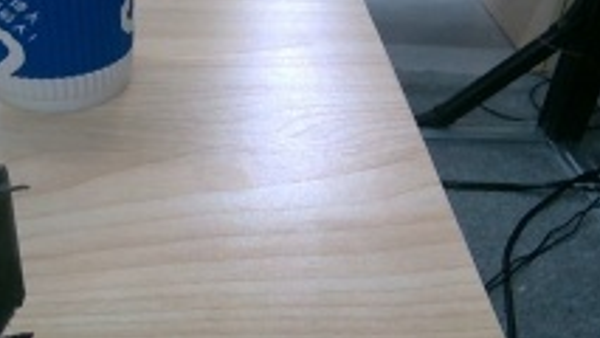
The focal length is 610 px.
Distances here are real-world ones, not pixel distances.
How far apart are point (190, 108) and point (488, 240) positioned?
1042 mm

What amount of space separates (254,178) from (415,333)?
7.8cm

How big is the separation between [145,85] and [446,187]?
1112mm

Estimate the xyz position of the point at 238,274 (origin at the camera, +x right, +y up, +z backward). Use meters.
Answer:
(-0.018, -0.030, -0.177)

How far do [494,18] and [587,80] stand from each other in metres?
0.76

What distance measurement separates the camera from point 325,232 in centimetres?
19.5

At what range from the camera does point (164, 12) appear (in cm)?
32.5

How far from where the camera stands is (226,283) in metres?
0.17

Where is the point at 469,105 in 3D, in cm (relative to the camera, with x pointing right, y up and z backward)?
(39.1, 14.8, -144.3)

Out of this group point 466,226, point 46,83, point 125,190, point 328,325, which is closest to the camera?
point 328,325

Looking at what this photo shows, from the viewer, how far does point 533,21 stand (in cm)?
181.3

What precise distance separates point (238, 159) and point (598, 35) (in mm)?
1292

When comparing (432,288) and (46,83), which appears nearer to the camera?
(432,288)

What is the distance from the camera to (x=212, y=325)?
0.530ft

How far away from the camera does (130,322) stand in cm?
16.0

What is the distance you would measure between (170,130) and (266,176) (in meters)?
0.05

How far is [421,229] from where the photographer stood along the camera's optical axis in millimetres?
199

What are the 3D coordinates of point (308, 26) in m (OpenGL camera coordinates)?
(0.004, 0.075, -0.323)

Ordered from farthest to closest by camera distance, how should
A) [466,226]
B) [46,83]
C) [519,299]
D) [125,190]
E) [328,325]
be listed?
[466,226], [519,299], [46,83], [125,190], [328,325]

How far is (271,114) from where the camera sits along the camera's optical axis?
0.818ft

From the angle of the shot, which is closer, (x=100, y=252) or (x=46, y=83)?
(x=100, y=252)

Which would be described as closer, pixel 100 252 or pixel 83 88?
pixel 100 252

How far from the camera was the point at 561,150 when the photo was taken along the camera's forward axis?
144.1cm
